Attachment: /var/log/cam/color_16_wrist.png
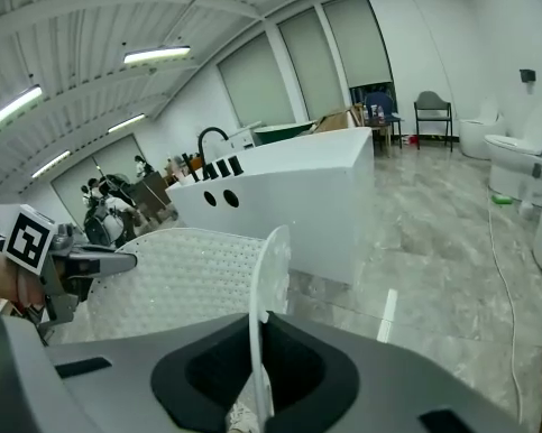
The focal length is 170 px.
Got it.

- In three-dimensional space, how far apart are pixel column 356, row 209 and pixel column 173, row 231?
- ~20.9 inches.
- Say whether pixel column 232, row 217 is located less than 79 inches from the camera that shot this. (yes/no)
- Yes.
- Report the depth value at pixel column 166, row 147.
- ~231.2 inches.
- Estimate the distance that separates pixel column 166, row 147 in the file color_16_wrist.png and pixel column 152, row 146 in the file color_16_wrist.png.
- ~22.9 inches.
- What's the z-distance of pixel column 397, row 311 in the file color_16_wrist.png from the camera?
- ~21.6 inches.
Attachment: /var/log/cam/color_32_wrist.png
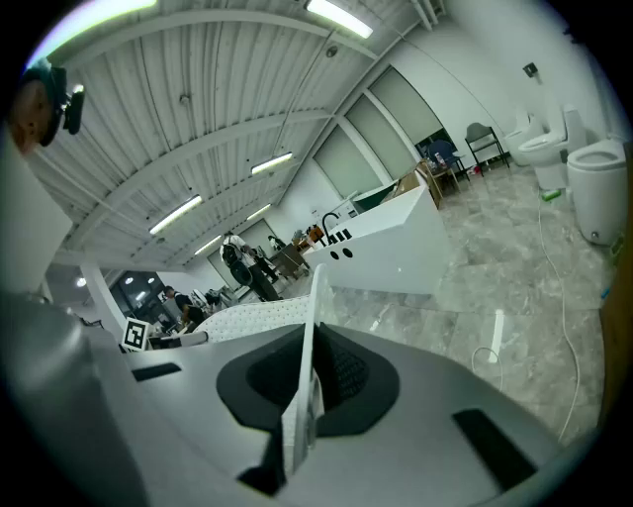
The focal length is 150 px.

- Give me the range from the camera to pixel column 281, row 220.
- ~312.3 inches.
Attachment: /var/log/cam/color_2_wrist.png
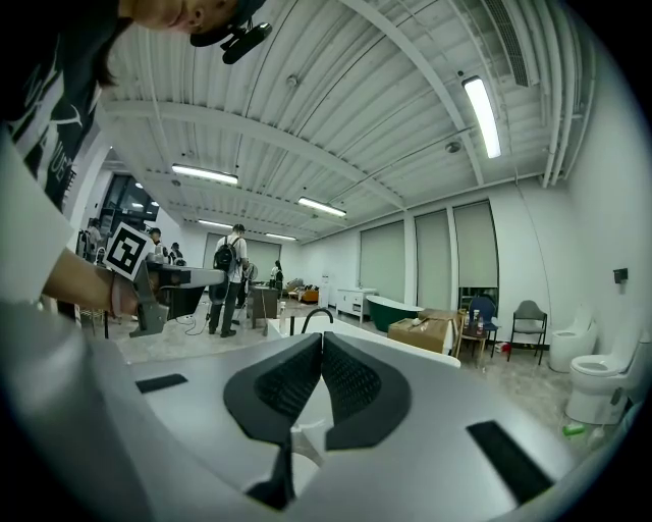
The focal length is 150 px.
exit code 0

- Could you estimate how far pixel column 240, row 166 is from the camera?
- ~93.8 inches.
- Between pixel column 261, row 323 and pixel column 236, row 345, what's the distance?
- ~37.1 inches.
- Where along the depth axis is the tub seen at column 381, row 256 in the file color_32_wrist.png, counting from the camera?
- ~40.6 inches.
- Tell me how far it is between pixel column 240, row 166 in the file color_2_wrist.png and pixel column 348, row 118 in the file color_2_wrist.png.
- ~80.8 inches.
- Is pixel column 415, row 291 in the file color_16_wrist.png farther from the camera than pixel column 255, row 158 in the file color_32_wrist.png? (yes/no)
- No.
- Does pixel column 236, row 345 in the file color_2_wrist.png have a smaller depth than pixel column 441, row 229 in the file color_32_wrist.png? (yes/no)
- No.
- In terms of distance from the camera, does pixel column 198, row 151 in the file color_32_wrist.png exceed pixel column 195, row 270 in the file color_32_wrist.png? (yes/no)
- No.
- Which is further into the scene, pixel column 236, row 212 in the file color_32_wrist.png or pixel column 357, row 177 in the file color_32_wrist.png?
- Pixel column 236, row 212 in the file color_32_wrist.png.
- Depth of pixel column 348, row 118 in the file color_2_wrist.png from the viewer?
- ~58.5 inches.
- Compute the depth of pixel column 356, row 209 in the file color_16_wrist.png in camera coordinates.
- ~21.2 inches.
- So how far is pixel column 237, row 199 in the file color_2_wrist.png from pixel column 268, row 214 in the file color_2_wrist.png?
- ~45.9 inches.
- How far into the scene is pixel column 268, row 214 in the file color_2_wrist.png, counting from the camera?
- ~183.9 inches.
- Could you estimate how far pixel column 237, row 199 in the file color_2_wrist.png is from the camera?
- ~142.9 inches.
